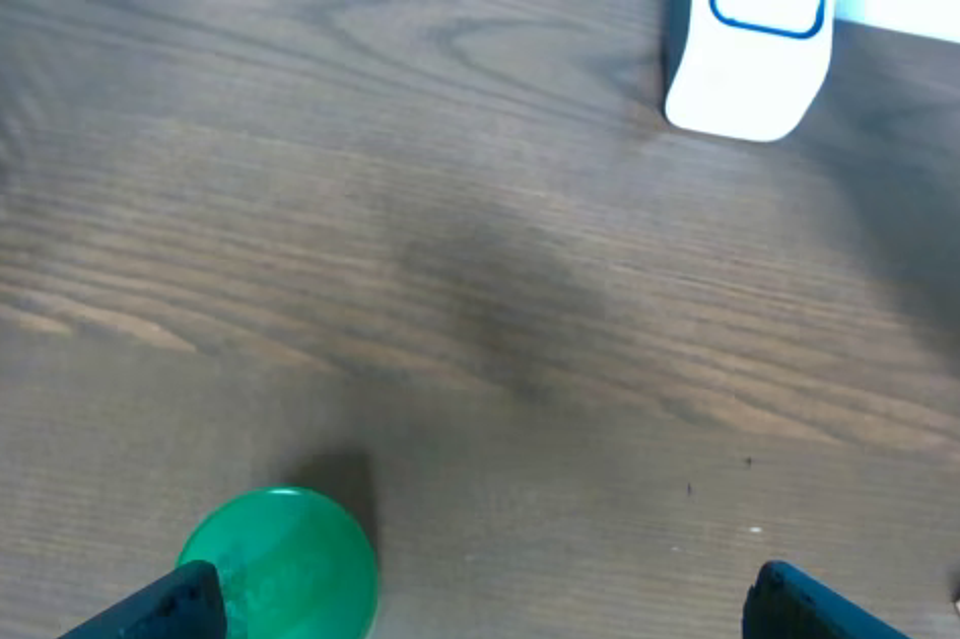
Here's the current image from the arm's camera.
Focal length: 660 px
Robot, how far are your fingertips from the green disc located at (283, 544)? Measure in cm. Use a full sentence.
The green disc located at (283, 544) lies roughly 13.6cm from the fingertips.
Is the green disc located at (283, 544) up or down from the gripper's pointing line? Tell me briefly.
You'd move down.
